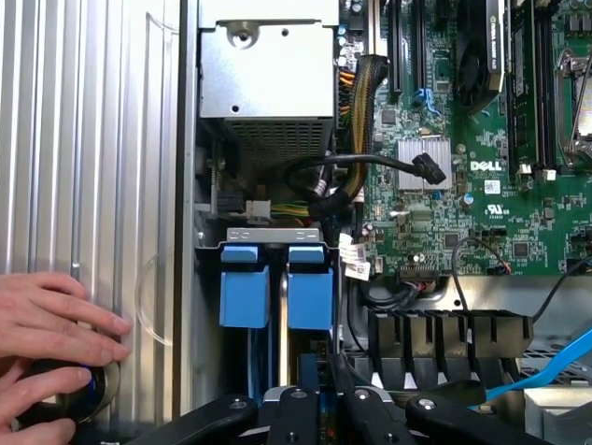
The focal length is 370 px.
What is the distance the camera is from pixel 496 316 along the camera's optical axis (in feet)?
0.776

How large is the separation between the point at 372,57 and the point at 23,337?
1.040ft

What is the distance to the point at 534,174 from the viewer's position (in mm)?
296

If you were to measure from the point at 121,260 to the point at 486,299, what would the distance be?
33.3 centimetres

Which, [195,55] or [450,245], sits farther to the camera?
[450,245]

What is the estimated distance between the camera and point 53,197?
0.344m

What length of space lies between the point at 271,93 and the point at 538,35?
0.280 metres

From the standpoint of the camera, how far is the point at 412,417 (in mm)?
94

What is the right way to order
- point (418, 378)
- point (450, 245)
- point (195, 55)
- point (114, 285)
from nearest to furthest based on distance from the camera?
point (195, 55) < point (418, 378) < point (450, 245) < point (114, 285)

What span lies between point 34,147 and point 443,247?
0.388 metres

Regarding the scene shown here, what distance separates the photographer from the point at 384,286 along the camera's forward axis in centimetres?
31.6

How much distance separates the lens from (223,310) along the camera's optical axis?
172 mm

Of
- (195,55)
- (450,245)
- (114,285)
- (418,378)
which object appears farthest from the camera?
(114,285)

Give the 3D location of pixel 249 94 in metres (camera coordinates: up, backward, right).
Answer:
(0.059, -0.171, -0.021)

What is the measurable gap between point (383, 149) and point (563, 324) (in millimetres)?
220

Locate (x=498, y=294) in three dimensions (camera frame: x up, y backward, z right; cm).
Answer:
(-6.3, -32.2, 17.8)

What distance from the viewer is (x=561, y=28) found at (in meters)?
0.318

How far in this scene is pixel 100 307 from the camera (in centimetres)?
33.6

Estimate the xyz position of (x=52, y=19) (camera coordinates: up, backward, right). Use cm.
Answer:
(19.8, -35.5, -23.7)

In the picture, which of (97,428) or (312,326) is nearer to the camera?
(312,326)

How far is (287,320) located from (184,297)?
0.162 feet

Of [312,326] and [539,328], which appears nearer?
[312,326]

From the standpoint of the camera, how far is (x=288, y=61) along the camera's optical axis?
17.2cm
